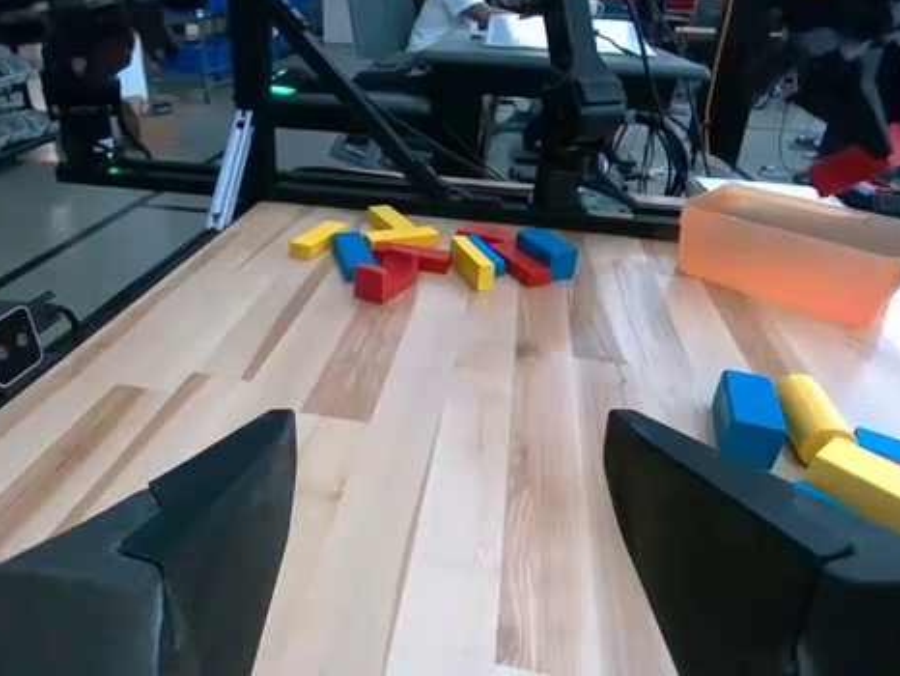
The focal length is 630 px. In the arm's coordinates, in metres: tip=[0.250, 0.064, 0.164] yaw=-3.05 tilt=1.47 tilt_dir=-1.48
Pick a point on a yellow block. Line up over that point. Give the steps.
Yellow block: pixel (893, 495)
Where the gripper would land: below the picture
Gap right in the picture: about 0.246 m
Gap up in the picture: about 0.155 m
Picture right, in the arm's axes = (cos(yaw), sin(yaw)) = (cos(-3.05), sin(-3.05)) = (-0.996, -0.091)
Picture up, in the arm's axes = (-sin(yaw), cos(yaw)) = (0.091, -0.996)
Move = gap right * picture right + gap up * picture up = 0.246 * (-0.996, -0.091) + 0.155 * (0.091, -0.996) = (-0.231, -0.177) m
New position = tip + move = (0.250, 0.064) + (-0.231, -0.177) = (0.019, -0.113) m
Distance to move = sqrt((-0.231)^2 + (-0.177)^2) = 0.291 m
Already lined up (within 0.02 m)? 0.291 >= 0.02, so no
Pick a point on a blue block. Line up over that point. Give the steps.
Blue block: pixel (748, 414)
Where the gripper would land: below the picture
Gap right in the picture: about 0.198 m
Gap up in the picture: about 0.213 m
Picture right, in the arm's axes = (cos(yaw), sin(yaw)) = (cos(-3.05), sin(-3.05)) = (-0.996, -0.091)
Picture up, in the arm's axes = (-sin(yaw), cos(yaw)) = (0.091, -0.996)
Move = gap right * picture right + gap up * picture up = 0.198 * (-0.996, -0.091) + 0.213 * (0.091, -0.996) = (-0.178, -0.230) m
New position = tip + move = (0.250, 0.064) + (-0.178, -0.230) = (0.072, -0.166) m
Distance to move = sqrt((-0.178)^2 + (-0.230)^2) = 0.291 m
Already lined up (within 0.02 m)? 0.291 >= 0.02, so no
